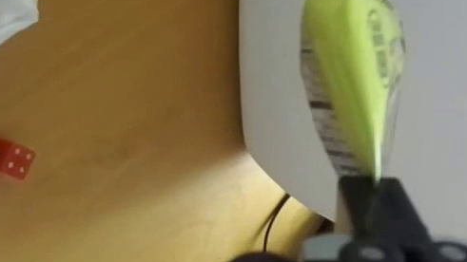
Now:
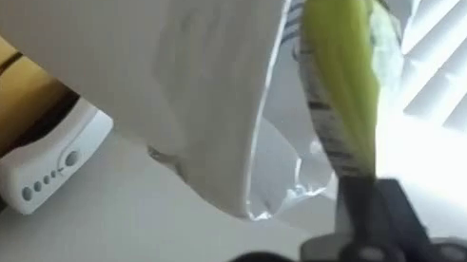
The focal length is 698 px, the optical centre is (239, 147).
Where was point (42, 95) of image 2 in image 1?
[303, 230]
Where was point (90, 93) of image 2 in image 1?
hidden
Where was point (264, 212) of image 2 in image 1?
out of view
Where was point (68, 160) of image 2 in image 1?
out of view
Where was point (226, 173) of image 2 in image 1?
out of view
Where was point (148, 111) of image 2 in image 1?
out of view
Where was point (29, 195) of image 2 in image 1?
out of view
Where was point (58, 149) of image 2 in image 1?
out of view
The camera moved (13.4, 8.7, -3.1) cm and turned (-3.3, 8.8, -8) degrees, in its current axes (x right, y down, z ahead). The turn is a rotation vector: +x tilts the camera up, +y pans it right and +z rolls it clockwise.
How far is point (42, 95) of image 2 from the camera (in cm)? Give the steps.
Same point in image 1: (303, 230)
Lens distortion: small
Without the rotation = (303, 230) rotated by (3.3, -8.8, 8) degrees = (187, 190)
Parallax in x = 187 - 42 = 145 px
Pixels from centre = 187 - 239 = -52 px
Depth = (focal length × move right - pixels from centre × move ahead) / parallax = (698 × 13.4 - (-52) × (-3.1)) / 145 = (9353.2 - 161.2) / 145 = 9192 / 145 = 63.4 cm
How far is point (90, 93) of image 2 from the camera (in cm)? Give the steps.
Same point in image 1: hidden, so can't triangulate
Depth ≈ 44.5 cm
